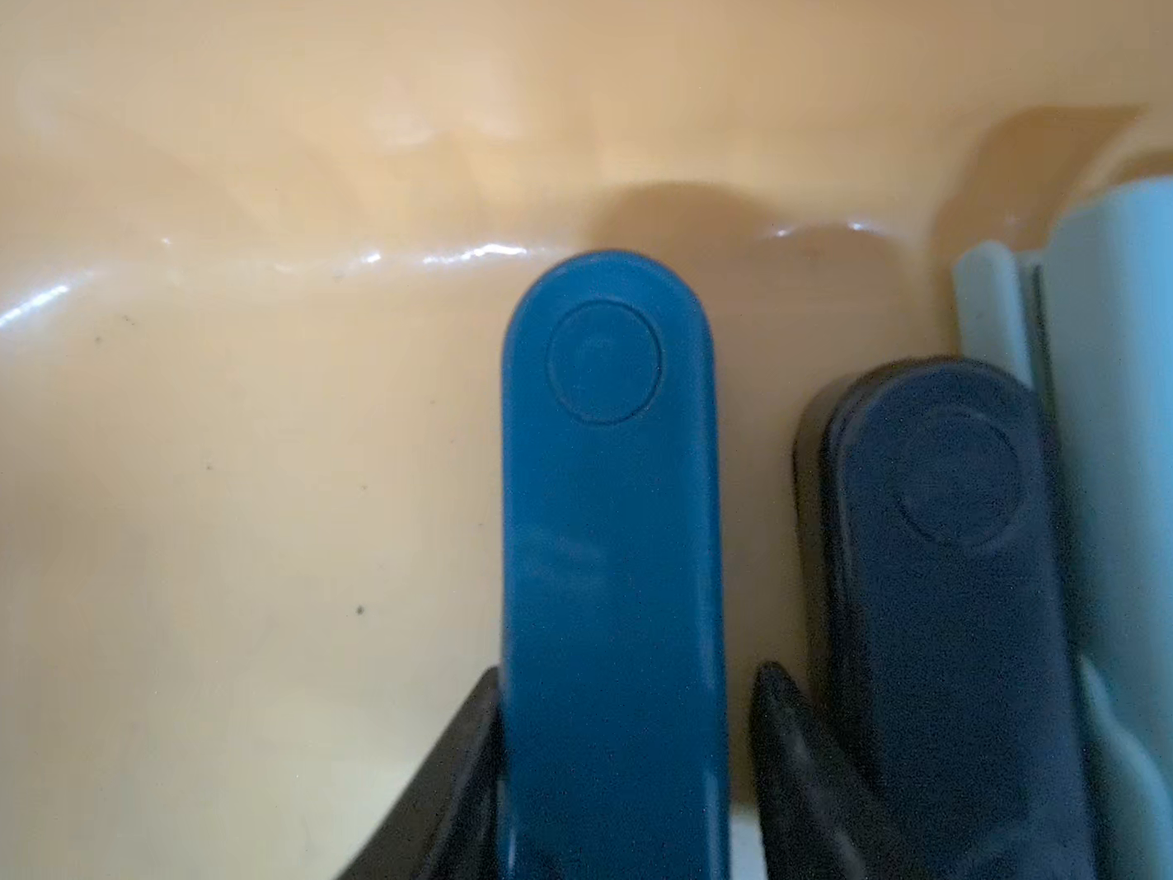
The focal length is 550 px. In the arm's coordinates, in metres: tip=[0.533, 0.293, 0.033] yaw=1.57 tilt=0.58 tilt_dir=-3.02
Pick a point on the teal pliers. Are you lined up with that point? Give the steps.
Teal pliers: pixel (610, 533)
Going straight down, the gripper lands at: (640, 698)
Offset right in the picture ≈ -0.003 m
Offset up in the picture ≈ 0.030 m
Picture right, in the arm's axes = (cos(yaw), sin(yaw)) = (cos(1.57), sin(1.57)) = (0.001, 1.000)
Picture up, in the arm's axes = (-sin(yaw), cos(yaw)) = (-1.000, 0.001)
Move = offset right · picture right + offset up · picture up = -0.003 · (0.001, 1.000) + 0.030 · (-1.000, 0.001) = (-0.030, -0.003) m
Target = tip + move = (0.533, 0.293) + (-0.030, -0.003) = (0.503, 0.290) m
Distance to move = √((-0.030)² + (-0.003)²) = 0.030 m
Lined up (within 0.02 m)? 0.030 ≥ 0.02, so no
